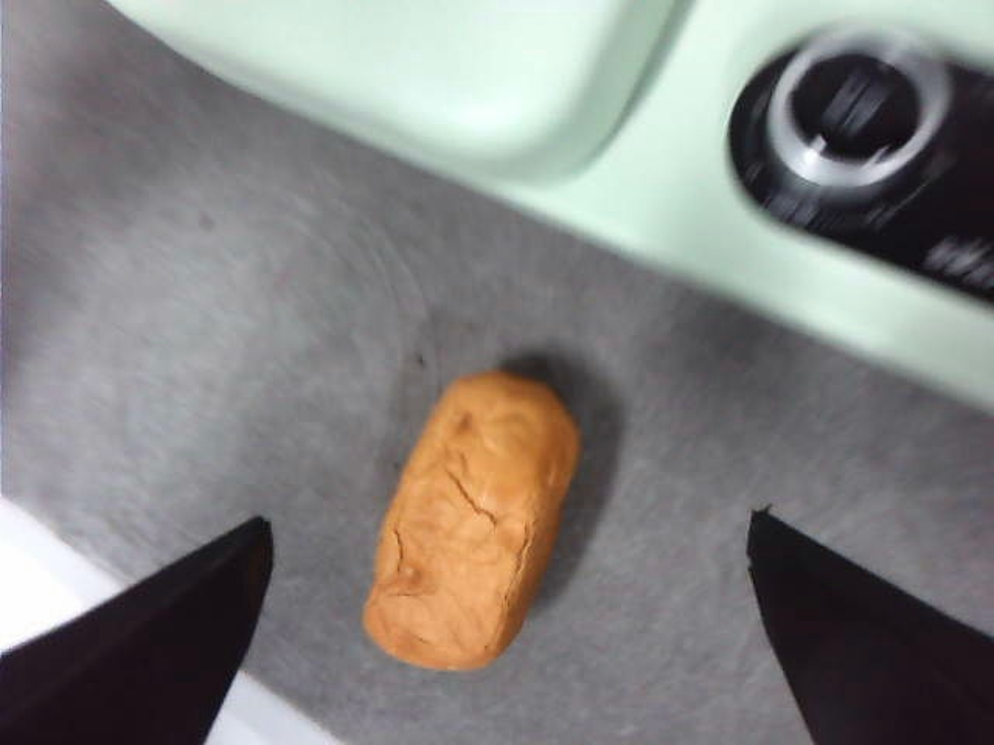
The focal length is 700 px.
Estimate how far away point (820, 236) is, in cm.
16.2
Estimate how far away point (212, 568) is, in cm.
10.1
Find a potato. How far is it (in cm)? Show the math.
Location: (474, 522)
Edges: (417, 664), (529, 378)
Size in pixels = √((529 − 417)² + (664 − 378)²) = 307 px
Physical size ≈ 9.0 cm
Depth = focal length × physical size / size in pixels = 700 × 9.0 / 307 = 20.5 cm
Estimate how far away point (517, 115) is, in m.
0.15
